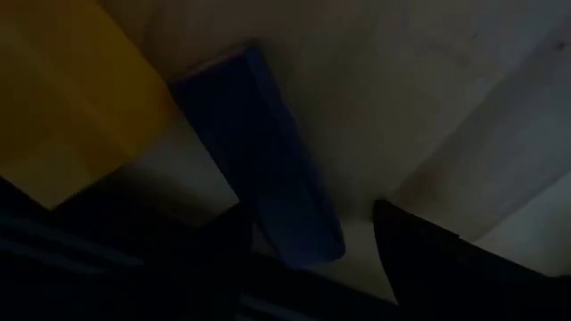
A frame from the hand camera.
Operator: Give your best guess for how wide the dark blue long brick located at (x=267, y=169) is. Give it in centimetres. Reply in plain English.
Robot: It's about 2.4 centimetres across.
Operator: Which of the two, the yellow block located at (x=68, y=98) or the dark blue long brick located at (x=267, y=169), is further from the camera? Reply in plain English.
Robot: I'd go with the dark blue long brick.
Operator: The yellow block located at (x=68, y=98) is how far from the dark blue long brick located at (x=267, y=169), in centimetres? Reply in plain English.
Robot: Around 4.7 centimetres.
